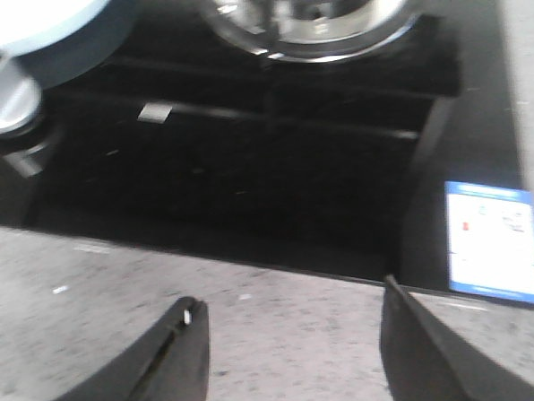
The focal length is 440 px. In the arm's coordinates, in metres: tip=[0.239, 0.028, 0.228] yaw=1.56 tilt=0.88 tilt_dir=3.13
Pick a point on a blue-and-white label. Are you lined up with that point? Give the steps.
Blue-and-white label: pixel (495, 237)
Going straight down, the gripper lands at: (297, 388)
Offset right in the image: about 0.110 m
Offset up in the image: about 0.074 m
Image right, in the arm's axes = (cos(yaw), sin(yaw)) = (cos(1.56), sin(1.56)) = (0.011, 1.000)
Image up, in the arm's axes = (-sin(yaw), cos(yaw)) = (-1.000, 0.011)
Move = offset right * image right + offset up * image up = 0.110 * (0.011, 1.000) + 0.074 * (-1.000, 0.011) = (-0.073, 0.111) m
Target = tip + move = (0.239, 0.028) + (-0.073, 0.111) = (0.166, 0.139) m
Distance to move = sqrt((-0.073)^2 + 0.111^2) = 0.133 m
Lined up (within 0.02 m)? 0.133 >= 0.02, so no
